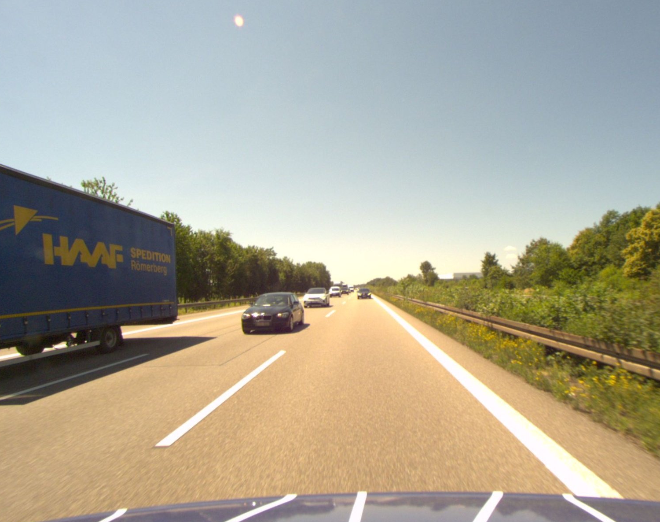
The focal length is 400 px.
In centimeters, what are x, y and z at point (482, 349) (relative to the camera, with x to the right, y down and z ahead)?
(359, 207, 896)

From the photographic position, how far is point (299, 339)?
13.0m

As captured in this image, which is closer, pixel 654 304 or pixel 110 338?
pixel 654 304

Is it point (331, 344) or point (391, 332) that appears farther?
point (391, 332)

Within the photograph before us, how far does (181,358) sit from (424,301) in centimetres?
1298

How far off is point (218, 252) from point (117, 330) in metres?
41.1

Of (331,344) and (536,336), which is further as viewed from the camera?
(331,344)

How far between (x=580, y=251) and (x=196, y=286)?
5743 cm

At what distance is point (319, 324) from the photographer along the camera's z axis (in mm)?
17955

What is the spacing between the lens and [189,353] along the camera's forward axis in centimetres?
1107

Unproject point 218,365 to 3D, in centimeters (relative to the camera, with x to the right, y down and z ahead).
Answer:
(-244, 237, 905)

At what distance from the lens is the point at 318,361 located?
876 centimetres

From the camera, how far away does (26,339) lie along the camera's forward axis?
8.21 meters

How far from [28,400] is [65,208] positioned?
14.8 ft

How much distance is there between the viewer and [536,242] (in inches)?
2712

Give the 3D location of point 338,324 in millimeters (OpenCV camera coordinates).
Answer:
(446, 2838, 17346)

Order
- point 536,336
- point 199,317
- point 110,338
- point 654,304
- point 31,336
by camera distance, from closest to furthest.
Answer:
1. point 654,304
2. point 536,336
3. point 31,336
4. point 110,338
5. point 199,317

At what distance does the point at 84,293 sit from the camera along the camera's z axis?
9.93 metres

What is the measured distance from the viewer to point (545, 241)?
6701cm

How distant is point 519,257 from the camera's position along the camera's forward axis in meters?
69.5

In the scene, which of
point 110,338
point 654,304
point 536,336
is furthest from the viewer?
point 110,338

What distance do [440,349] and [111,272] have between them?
8.72 m

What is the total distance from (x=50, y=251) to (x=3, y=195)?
1403 millimetres
